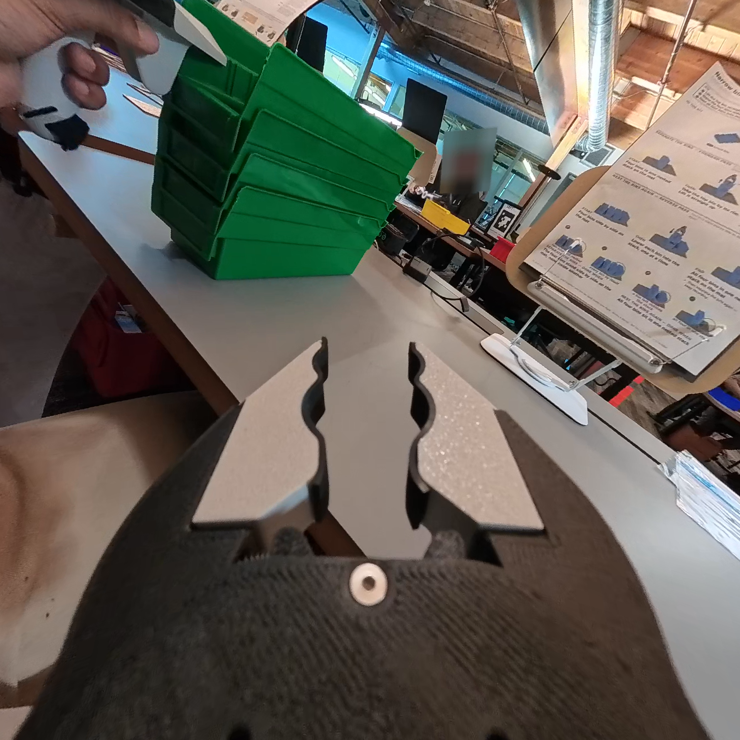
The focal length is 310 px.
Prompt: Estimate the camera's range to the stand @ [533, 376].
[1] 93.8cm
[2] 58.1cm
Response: 2

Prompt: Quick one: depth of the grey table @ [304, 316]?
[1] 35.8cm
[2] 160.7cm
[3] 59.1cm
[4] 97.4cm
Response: 1

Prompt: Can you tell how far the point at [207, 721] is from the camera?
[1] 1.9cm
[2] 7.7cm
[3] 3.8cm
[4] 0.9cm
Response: 3

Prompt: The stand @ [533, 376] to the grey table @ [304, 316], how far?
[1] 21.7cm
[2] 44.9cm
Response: 2

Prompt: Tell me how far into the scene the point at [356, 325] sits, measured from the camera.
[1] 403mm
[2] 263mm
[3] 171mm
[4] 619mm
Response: 1

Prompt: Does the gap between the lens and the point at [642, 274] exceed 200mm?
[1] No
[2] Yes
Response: 2

